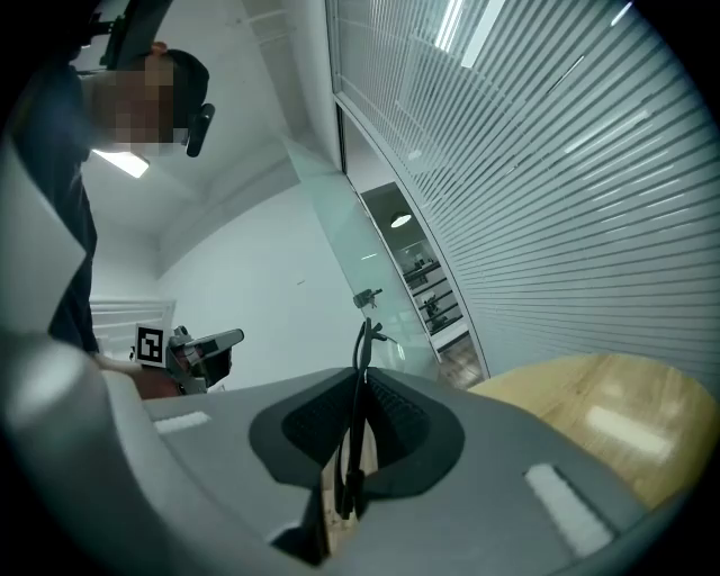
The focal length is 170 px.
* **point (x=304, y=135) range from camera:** 185.6 centimeters
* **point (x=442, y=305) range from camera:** 219.4 centimeters
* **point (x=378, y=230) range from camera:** 178.5 centimeters
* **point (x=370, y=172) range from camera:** 193.7 centimeters
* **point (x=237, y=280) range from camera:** 171.6 centimeters
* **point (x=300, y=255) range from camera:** 175.1 centimeters
